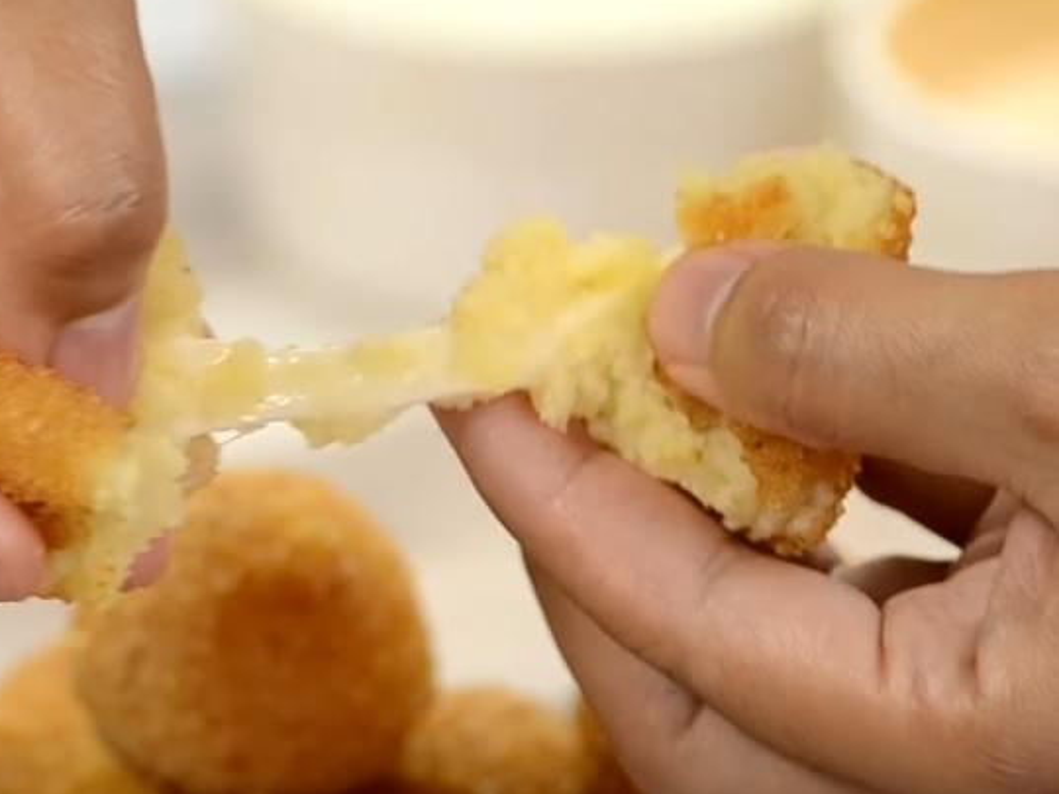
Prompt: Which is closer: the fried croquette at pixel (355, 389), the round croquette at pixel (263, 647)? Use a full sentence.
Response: The fried croquette at pixel (355, 389) and the round croquette at pixel (263, 647) differ in depth, and the closer of them is the fried croquette.

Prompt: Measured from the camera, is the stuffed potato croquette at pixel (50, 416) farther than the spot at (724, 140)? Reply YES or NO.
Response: NO

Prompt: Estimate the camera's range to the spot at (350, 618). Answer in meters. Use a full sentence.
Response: The spot at (350, 618) lies at roughly 0.416 meters from the camera.

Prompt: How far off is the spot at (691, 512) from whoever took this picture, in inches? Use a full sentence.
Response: The spot at (691, 512) appears at a camera distance of 13.4 inches.

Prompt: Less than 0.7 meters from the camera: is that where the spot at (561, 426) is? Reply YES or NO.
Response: YES

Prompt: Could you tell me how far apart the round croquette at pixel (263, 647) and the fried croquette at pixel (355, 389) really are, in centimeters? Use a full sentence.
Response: A straight line from the round croquette at pixel (263, 647) to the fried croquette at pixel (355, 389) would be 8.4 centimeters long.

